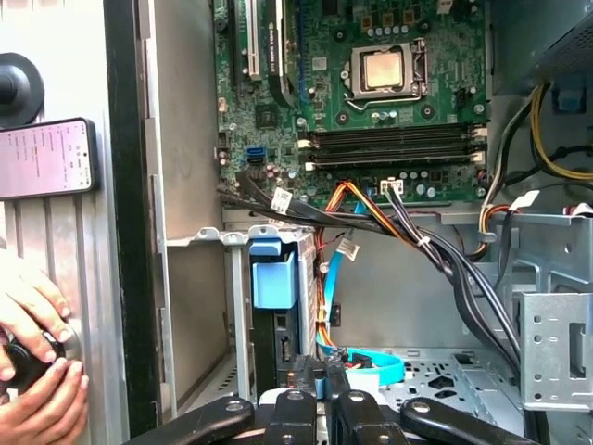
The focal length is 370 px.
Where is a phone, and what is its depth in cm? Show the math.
Location: (46, 158)
Endpoints: (44, 123), (51, 194)
Size in pixels = √((51 - 44)² + (194 - 123)²) = 71 px
Physical size ≈ 7.6 cm
Depth = focal length · physical size / size in pixels = 370 · 7.6 / 71 = 39.6 cm
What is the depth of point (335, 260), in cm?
30.3
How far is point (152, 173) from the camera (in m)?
0.205
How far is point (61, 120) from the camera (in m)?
0.384
